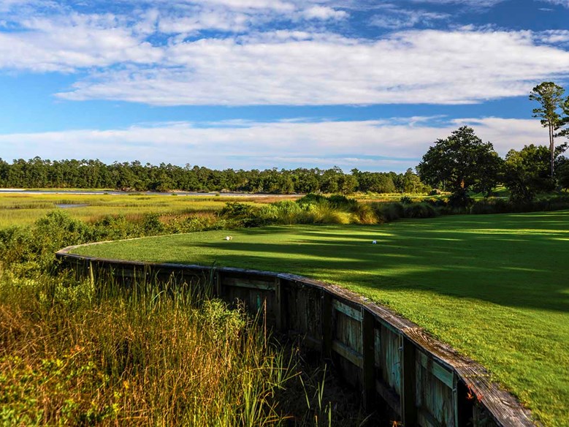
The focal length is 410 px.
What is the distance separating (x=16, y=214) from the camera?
28.1m

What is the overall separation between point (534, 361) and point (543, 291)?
2497 millimetres

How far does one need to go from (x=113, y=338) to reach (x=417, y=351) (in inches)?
122

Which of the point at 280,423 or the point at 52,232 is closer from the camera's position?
the point at 280,423

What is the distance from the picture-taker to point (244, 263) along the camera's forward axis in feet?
26.0

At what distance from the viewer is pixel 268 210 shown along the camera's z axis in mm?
19653

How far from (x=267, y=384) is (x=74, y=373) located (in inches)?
84.3

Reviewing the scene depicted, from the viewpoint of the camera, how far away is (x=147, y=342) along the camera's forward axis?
14.2 feet

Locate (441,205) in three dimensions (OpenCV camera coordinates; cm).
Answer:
(1250, -66, 3300)

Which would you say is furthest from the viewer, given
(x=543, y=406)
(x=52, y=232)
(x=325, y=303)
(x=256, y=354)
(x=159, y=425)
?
(x=52, y=232)

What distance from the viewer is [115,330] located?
450 centimetres

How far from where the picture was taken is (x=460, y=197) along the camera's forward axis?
34098 mm

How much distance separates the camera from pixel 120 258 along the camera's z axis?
28.3ft

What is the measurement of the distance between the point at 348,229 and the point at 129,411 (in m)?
13.7

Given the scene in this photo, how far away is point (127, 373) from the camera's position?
4071 mm

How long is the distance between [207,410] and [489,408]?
7.42ft

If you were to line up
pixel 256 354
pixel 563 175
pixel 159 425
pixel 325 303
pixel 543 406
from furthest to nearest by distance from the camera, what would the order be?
pixel 563 175, pixel 325 303, pixel 256 354, pixel 159 425, pixel 543 406

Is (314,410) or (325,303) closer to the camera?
(314,410)

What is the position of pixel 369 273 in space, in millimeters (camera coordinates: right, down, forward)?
(1375, 972, 6666)

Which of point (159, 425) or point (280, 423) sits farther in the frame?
point (280, 423)

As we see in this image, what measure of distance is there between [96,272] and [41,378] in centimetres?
548

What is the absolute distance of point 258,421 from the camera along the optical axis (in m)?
4.06

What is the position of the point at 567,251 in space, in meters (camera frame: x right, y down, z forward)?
(5.91, 0.79, 8.65)
